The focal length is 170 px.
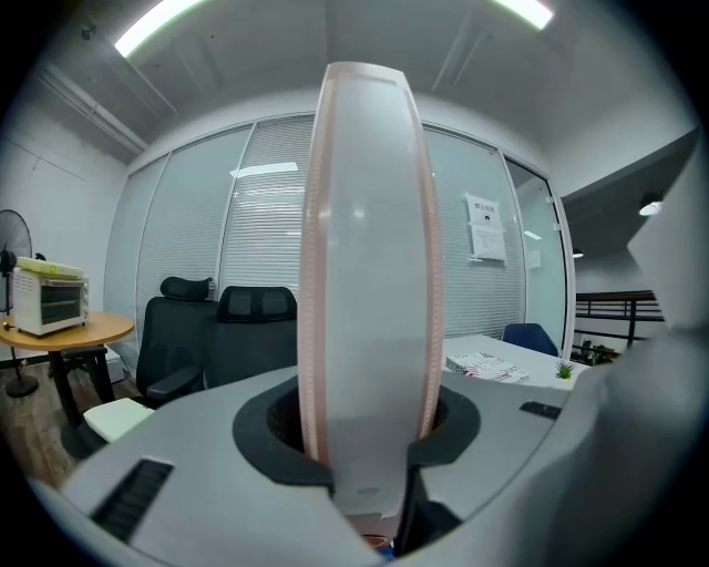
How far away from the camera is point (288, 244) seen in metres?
0.912

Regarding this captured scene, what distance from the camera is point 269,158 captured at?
94.7cm

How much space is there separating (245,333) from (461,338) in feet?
3.695

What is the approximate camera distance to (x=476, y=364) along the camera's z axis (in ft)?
1.446

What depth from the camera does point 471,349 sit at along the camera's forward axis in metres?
0.671

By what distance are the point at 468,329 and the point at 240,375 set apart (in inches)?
48.54

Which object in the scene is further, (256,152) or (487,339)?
(256,152)

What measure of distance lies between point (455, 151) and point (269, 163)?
1435mm

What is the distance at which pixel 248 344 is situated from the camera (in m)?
0.599

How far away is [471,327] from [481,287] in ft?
0.896

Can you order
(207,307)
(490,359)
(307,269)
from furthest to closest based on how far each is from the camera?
(207,307)
(490,359)
(307,269)

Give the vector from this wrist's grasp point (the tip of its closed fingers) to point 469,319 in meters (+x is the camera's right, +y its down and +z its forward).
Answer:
(0.729, 0.189, 0.824)

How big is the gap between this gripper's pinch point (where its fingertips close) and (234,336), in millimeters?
717

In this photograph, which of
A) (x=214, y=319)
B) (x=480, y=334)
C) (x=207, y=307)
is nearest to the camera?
(x=214, y=319)

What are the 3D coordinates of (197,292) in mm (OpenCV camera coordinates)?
(-880, 63, 738)

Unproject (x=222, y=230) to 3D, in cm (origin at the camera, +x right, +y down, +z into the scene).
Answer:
(-85.4, -33.0, 89.4)

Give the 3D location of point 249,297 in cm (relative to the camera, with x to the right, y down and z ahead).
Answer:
(-49.5, 7.5, 71.9)

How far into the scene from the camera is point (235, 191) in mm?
918

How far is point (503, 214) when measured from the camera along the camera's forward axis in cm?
100.7

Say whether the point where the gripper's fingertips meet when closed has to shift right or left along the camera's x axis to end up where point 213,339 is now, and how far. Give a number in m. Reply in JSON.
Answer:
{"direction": "left", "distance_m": 0.577}

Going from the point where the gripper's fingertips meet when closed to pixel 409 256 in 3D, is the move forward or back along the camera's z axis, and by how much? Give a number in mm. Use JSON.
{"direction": "back", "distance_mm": 45}

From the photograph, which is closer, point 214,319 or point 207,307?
point 214,319

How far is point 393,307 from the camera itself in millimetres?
65

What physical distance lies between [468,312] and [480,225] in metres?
0.612

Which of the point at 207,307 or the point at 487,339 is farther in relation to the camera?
the point at 487,339

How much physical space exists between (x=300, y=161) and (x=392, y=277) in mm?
1260

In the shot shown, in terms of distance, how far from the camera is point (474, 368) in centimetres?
42.2
